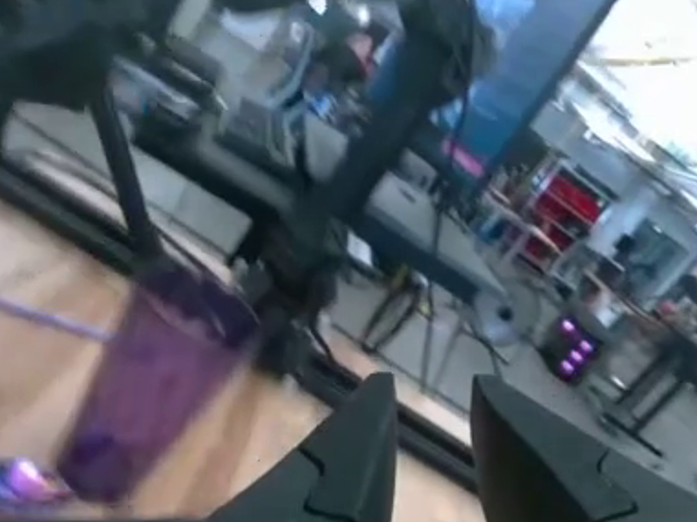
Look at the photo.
Which side of the purple faceted cup is its far side from the gripper, left or right, as the camera sees it?
1. left 2. right
1. left

Relative to the shiny purple bowl at 13,482, is steering to the right a move away from or toward it?
1. away from 2. toward
1. away from

